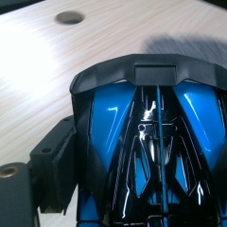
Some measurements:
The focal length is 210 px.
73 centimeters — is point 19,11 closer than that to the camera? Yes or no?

yes

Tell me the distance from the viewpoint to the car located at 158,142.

7.6 centimeters

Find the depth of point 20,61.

29.3 centimeters

